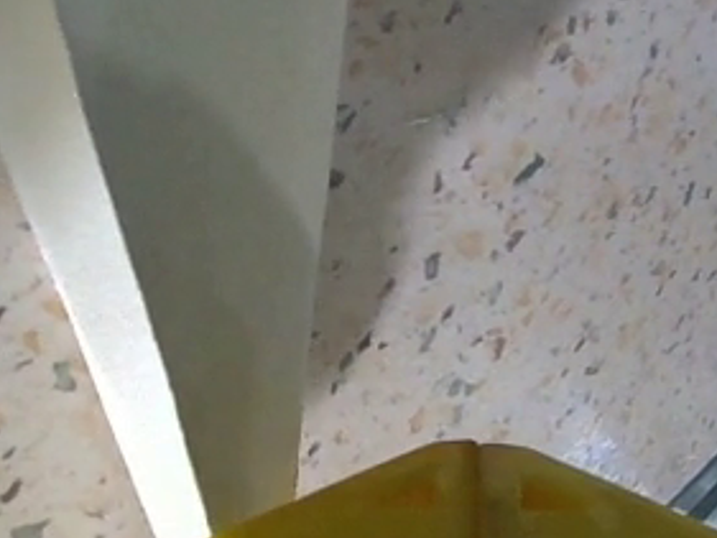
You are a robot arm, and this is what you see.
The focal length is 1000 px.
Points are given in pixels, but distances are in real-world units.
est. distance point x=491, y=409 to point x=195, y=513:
2.2 inches
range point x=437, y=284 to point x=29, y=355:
1.9 inches
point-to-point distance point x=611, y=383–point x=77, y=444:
3.9 inches
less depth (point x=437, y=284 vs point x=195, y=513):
Point x=195, y=513
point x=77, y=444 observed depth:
3.4 inches
